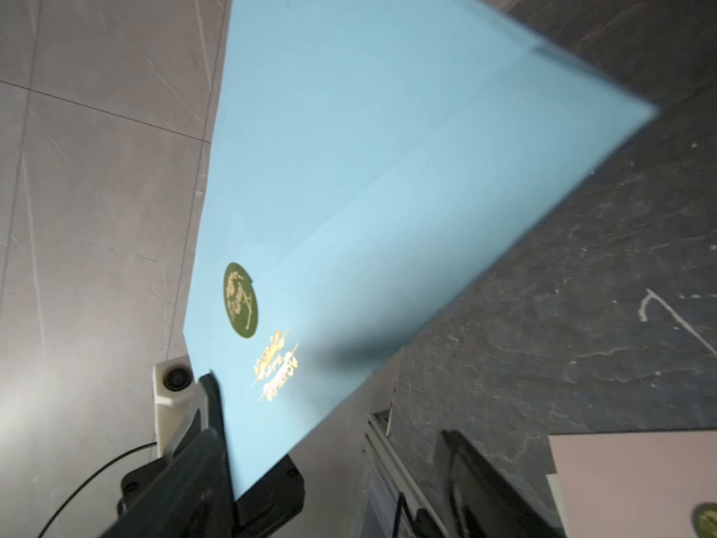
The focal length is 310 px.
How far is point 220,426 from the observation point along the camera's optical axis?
142mm

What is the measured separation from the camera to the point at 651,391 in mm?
259

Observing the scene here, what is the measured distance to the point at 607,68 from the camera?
33.6 cm

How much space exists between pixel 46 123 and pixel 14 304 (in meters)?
0.28

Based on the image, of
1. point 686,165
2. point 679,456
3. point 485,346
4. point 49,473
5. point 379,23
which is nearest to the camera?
point 379,23

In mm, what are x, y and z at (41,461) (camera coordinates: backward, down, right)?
(-488, 314, -554)

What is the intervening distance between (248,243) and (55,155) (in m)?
0.58

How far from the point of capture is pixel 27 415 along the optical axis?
475 mm

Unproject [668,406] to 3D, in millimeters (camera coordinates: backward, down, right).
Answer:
(-249, 96, 230)

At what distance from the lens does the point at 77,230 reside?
1.552ft

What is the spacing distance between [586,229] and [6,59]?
810 mm

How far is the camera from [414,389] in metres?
0.55

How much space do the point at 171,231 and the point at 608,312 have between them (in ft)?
2.00

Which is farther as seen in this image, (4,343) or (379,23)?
(4,343)

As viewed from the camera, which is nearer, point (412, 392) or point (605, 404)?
point (605, 404)

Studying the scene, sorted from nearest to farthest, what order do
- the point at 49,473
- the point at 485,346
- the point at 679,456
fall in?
the point at 679,456, the point at 485,346, the point at 49,473

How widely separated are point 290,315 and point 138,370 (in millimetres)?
592

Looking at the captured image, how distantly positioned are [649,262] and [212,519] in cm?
34.8

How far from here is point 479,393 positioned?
41.3cm

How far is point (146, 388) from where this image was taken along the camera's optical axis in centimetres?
53.0

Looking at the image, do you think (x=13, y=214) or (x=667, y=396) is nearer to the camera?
(x=667, y=396)

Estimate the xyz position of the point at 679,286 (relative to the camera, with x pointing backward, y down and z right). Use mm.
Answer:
(-256, 13, 244)

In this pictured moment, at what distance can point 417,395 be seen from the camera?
53.5cm
